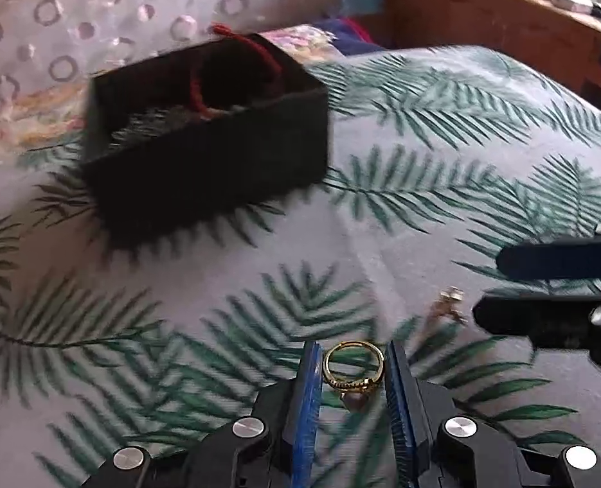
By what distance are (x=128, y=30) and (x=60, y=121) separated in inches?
37.98

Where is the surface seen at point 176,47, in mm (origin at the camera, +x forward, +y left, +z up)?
(1800, 669, 1005)

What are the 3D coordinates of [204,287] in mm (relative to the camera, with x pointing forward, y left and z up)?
(175, 44, -20)

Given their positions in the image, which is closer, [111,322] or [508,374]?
[508,374]

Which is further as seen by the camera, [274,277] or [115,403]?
[274,277]

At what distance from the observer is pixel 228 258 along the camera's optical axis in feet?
0.613

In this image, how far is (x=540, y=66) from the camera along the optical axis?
1086 mm

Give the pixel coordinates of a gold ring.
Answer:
[353, 373]

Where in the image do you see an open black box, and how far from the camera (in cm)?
(207,164), 18.4 cm

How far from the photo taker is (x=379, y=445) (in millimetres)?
122

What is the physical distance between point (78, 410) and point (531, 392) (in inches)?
7.24

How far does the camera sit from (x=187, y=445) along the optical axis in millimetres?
126

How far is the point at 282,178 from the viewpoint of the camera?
210mm

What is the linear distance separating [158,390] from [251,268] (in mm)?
70

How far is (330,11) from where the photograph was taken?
170.1 cm

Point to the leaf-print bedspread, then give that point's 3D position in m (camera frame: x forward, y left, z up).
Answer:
[34,280], at (0.185, 0.150, -0.019)

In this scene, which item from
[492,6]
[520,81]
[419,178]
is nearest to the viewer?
[419,178]

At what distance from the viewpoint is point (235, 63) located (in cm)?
26.6

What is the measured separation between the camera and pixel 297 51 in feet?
3.847

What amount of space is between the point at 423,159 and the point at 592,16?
57.14 inches
